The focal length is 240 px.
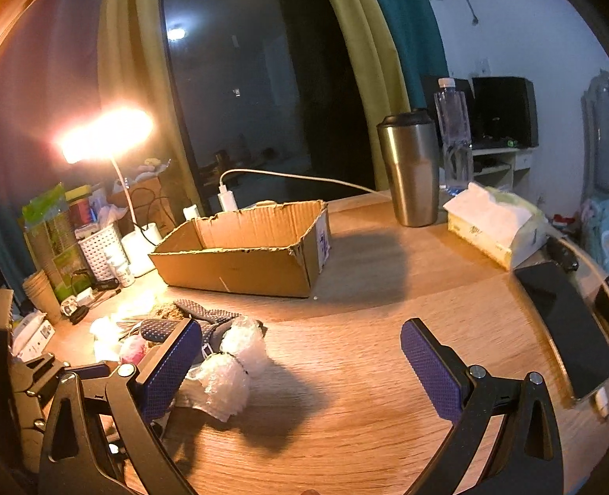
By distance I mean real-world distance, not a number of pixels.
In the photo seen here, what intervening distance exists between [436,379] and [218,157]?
3.011ft

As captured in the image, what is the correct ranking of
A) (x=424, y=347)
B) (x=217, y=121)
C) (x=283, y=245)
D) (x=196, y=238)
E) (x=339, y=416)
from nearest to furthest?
(x=424, y=347) < (x=339, y=416) < (x=283, y=245) < (x=196, y=238) < (x=217, y=121)

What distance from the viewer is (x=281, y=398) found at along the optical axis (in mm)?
160

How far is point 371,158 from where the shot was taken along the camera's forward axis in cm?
96.5

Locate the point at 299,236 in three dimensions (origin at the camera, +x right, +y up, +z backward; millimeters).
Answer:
(-8, 17, -360)

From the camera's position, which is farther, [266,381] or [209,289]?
[209,289]

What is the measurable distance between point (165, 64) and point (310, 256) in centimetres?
67.9

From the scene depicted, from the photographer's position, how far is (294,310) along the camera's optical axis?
9.91 inches

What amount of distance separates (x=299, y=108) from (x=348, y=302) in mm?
866

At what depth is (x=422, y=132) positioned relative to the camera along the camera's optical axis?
0.869 ft

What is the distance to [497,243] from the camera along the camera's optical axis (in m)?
0.201

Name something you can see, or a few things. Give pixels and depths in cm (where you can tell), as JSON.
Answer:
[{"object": "water bottle", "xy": [455, 137]}, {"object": "lit desk lamp", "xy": [107, 137], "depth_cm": 26.2}, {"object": "plastic bag", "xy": [233, 361], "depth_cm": 15.6}, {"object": "steel tumbler", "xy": [414, 168], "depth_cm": 29.5}, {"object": "phone", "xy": [567, 325]}, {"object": "tissue box", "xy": [496, 223], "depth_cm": 20.3}]

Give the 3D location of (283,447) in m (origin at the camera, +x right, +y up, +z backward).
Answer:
(-0.014, -0.135, -0.122)

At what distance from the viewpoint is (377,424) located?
0.124 m

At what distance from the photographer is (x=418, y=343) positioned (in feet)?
0.288

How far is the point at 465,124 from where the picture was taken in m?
0.329

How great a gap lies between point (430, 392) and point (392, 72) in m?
1.024

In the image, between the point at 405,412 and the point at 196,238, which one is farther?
the point at 196,238
